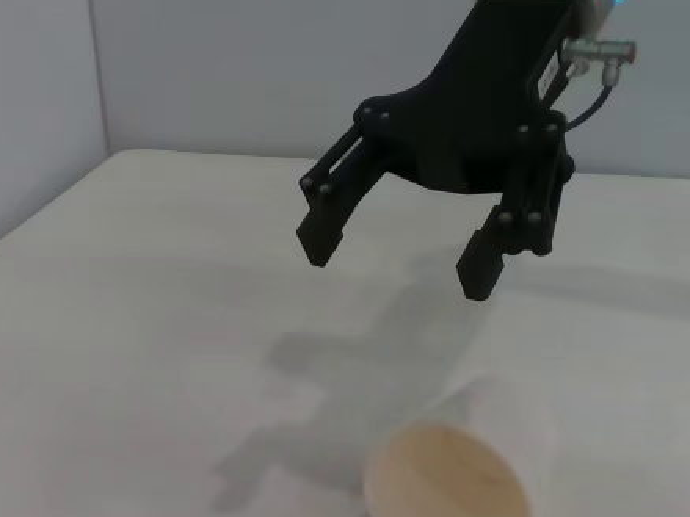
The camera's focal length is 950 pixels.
For this image, determine the depth of pixel (593, 481).
Answer: In camera coordinates, pixel (593, 481) has a depth of 0.477 m.
what is distance between pixel (471, 326) and pixel (30, 88)
Answer: From pixel (471, 326) to pixel (30, 88) it is 0.415 m.
pixel (46, 276) further than 0.3 m from cam
Answer: Yep
Pixel (577, 193) — depth?
Answer: Pixel (577, 193) appears at a camera distance of 0.859 m.
what depth is pixel (60, 185) at
Answer: The depth of pixel (60, 185) is 0.845 m.
